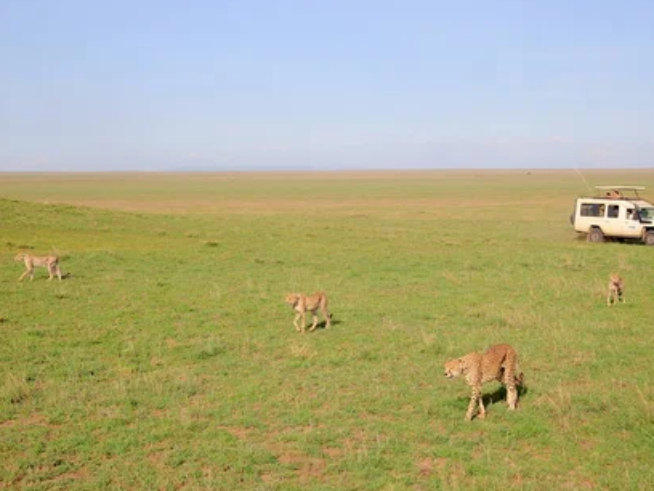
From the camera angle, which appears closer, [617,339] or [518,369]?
[518,369]

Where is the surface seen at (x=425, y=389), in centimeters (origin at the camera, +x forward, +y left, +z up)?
(1023, -153, -223)

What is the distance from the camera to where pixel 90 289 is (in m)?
18.1

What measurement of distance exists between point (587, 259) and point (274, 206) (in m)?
42.3

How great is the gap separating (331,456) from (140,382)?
3.90 metres

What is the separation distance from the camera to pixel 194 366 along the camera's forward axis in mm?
11462

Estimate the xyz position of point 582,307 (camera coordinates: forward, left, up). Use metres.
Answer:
(16.21, -6.38, -1.54)

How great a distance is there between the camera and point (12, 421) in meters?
9.10

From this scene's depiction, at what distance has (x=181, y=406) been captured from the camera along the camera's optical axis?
954 centimetres

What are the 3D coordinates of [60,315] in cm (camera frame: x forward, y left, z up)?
(1506, 591, -155)

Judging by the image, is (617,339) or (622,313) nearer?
(617,339)

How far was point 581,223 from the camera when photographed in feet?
105

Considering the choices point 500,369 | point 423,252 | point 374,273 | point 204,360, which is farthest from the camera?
point 423,252

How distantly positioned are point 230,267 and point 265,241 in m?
8.11

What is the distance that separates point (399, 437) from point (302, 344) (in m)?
4.60

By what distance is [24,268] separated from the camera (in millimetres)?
21136

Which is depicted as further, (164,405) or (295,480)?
(164,405)

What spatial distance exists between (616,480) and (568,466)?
0.58 m

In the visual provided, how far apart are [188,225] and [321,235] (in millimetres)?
7995

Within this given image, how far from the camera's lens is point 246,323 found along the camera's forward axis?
48.1ft

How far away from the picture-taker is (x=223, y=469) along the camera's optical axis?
301 inches

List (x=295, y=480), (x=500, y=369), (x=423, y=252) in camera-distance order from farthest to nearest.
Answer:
1. (x=423, y=252)
2. (x=500, y=369)
3. (x=295, y=480)

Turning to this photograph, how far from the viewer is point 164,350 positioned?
12424 mm
